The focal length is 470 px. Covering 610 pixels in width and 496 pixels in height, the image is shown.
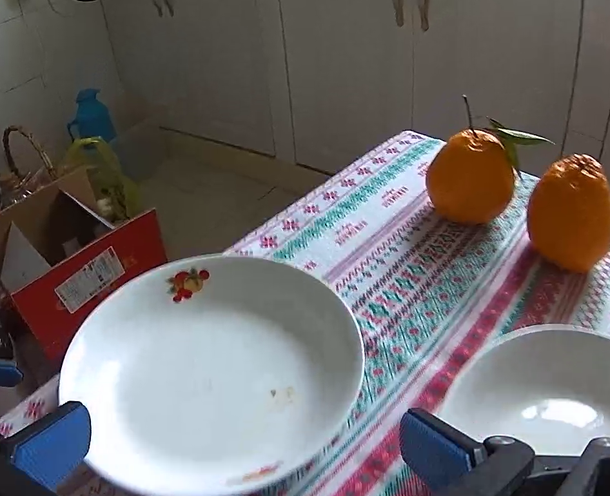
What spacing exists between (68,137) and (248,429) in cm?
169.2

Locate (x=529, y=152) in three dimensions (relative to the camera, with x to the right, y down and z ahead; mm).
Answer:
(500, -219, 972)

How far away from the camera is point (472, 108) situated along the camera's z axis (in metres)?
1.008

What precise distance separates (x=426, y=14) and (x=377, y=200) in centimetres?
72.0

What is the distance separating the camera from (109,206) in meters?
1.220

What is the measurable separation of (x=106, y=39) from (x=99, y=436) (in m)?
1.762

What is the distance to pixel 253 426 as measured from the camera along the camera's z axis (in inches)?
10.19

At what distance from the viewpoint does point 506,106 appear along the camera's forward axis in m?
0.952

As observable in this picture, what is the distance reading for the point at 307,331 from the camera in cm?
30.5

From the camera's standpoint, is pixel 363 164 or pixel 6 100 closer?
pixel 363 164

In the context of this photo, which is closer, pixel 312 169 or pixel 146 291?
pixel 146 291

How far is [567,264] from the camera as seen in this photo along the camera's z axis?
13.69 inches

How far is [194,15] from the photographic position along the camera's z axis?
4.384 ft

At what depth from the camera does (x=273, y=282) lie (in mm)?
324

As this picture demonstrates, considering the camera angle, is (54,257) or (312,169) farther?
(312,169)

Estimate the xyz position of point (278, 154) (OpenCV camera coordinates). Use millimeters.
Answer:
(-77, -291, 1475)

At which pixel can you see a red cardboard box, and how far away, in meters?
(83, 269), 0.766 meters

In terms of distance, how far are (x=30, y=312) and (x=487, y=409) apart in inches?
28.78
